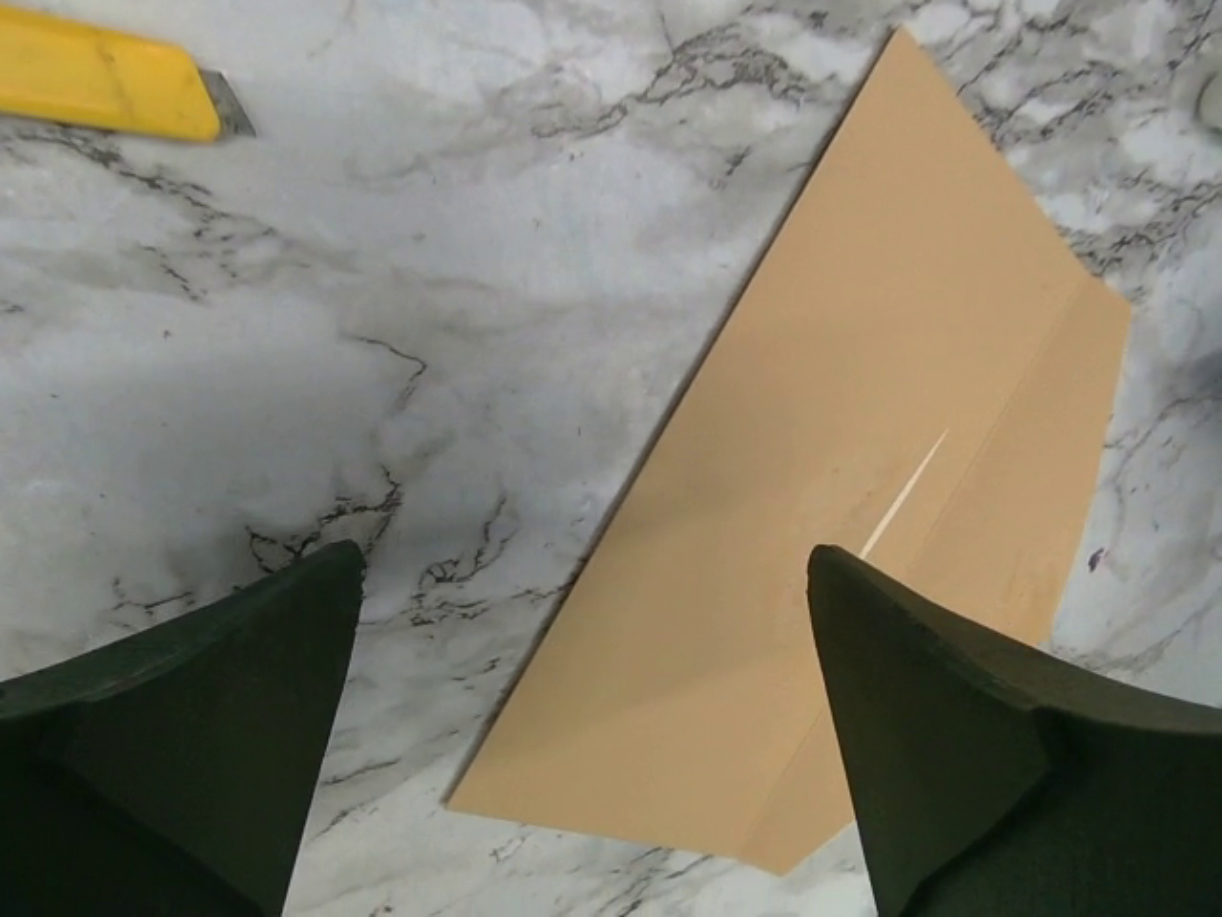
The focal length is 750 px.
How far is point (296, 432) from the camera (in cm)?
14.6
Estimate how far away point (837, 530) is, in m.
0.219
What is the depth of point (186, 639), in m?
0.094
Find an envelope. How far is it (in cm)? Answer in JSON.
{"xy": [898, 400], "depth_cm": 21.3}
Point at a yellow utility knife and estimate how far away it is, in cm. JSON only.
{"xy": [69, 71], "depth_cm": 10.9}
